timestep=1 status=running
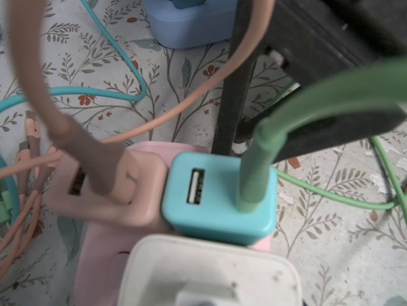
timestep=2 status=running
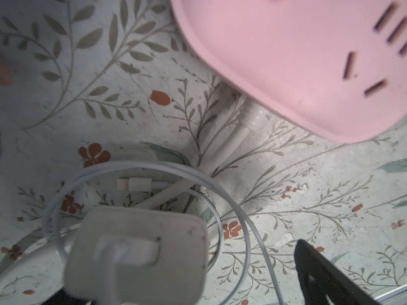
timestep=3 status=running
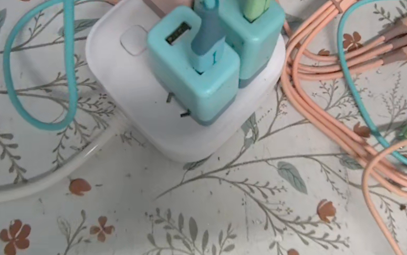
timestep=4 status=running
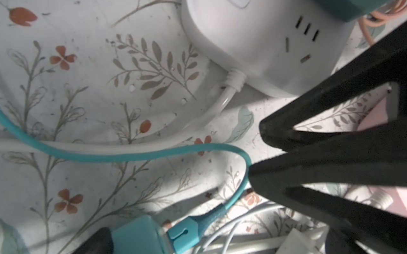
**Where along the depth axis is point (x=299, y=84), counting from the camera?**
about 4.7 in

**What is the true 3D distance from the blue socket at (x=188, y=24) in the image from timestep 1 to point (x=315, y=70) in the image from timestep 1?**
about 5.1 in

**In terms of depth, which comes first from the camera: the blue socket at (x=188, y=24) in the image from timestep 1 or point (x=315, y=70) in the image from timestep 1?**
point (x=315, y=70) in the image from timestep 1

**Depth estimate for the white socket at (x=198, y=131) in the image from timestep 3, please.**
about 7.5 in

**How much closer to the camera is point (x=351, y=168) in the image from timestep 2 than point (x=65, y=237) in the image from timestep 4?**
1.1 in

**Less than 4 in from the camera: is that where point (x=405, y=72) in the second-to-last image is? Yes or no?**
no

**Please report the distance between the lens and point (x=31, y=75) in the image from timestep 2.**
about 3.1 in

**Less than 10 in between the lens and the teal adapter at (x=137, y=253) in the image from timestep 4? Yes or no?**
yes

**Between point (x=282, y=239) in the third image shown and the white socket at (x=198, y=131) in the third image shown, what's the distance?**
about 3.0 in

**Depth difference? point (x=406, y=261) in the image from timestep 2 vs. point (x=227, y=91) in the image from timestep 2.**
about 2.6 in

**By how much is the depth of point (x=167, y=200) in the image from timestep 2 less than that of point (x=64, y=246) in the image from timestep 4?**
1.4 in

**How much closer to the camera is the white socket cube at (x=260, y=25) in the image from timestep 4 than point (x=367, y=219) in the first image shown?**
1.2 in

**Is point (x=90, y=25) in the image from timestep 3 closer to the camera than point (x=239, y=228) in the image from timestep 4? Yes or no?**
no

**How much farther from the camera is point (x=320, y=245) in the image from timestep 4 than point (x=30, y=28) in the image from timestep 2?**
2.9 in

